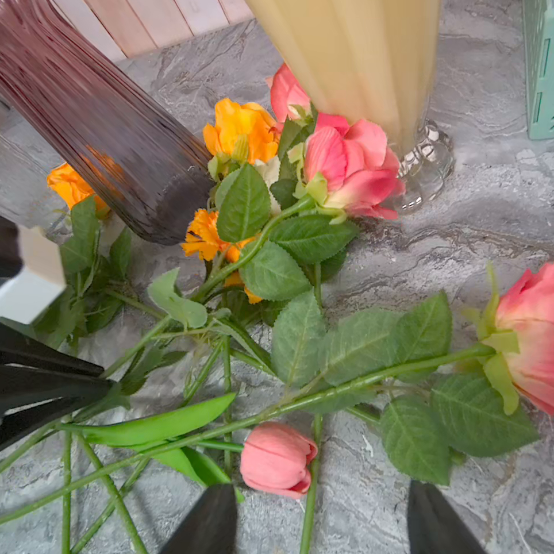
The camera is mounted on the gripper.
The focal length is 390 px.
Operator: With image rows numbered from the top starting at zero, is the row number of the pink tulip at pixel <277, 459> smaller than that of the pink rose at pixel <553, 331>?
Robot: no
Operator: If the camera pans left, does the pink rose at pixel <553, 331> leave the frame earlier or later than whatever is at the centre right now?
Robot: earlier
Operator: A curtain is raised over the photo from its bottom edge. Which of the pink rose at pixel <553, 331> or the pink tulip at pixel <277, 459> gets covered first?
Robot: the pink tulip
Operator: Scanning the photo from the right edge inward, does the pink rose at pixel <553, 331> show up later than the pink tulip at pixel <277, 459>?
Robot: no
